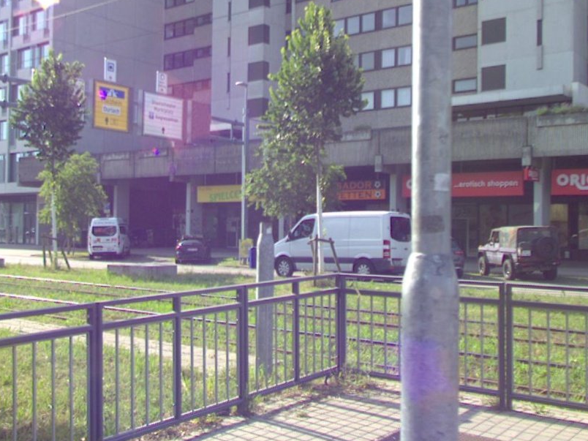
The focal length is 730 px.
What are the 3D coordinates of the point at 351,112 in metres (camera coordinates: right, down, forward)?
(1.39, -2.61, 18.42)

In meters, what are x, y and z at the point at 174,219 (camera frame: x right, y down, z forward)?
(-9.23, -0.12, 55.29)

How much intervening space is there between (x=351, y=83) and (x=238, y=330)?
925 centimetres

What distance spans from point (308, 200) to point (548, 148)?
34.4ft

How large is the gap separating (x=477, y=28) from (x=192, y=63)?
6245cm

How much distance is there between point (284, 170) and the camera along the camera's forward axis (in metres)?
33.1

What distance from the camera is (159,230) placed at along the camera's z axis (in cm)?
6428

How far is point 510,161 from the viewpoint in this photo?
33.6 metres

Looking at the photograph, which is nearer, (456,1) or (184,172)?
(456,1)

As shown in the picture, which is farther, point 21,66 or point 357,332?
point 21,66

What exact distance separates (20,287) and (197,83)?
46.6m

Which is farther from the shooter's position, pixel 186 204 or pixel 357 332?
pixel 186 204

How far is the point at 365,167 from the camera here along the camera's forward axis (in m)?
37.7

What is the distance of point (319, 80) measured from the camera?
18.0 m

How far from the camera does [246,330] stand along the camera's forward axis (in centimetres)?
1066

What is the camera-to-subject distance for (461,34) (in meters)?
2.09

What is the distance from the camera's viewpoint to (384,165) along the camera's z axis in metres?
37.1

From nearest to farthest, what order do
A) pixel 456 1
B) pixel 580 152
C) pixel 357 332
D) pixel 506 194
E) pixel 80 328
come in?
1. pixel 456 1
2. pixel 80 328
3. pixel 357 332
4. pixel 580 152
5. pixel 506 194

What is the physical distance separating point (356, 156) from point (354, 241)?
1366 cm

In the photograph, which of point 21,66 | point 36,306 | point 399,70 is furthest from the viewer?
point 21,66

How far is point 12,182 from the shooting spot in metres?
58.7

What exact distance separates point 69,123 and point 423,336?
16.0 metres

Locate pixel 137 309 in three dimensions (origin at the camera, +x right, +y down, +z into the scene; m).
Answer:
(-2.83, 1.57, 12.99)
